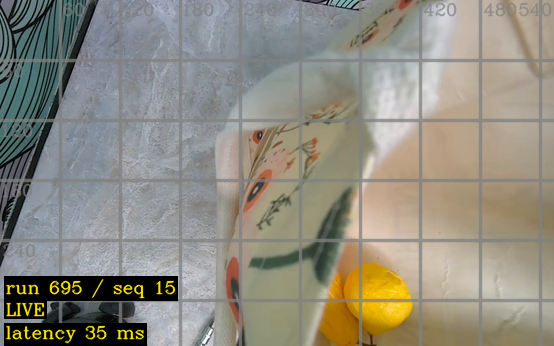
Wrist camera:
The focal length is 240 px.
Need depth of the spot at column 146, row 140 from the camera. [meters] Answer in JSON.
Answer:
{"estimate_m": 0.344}
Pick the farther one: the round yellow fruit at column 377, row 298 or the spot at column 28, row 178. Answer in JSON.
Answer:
{"estimate": "spot at column 28, row 178"}
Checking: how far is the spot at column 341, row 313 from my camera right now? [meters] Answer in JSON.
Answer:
{"estimate_m": 0.241}
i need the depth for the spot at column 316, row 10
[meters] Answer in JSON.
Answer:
{"estimate_m": 0.496}
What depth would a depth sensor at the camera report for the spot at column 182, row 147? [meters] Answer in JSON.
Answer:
{"estimate_m": 0.350}
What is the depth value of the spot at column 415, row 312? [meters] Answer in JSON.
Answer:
{"estimate_m": 0.241}
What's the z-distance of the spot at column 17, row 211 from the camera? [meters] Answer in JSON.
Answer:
{"estimate_m": 0.291}
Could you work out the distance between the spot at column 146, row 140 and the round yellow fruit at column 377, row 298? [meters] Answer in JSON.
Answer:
{"estimate_m": 0.339}
